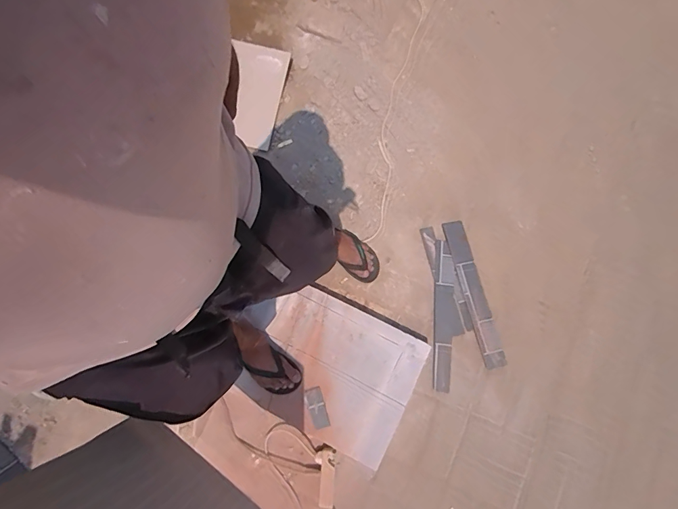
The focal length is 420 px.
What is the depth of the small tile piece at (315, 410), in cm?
123.9
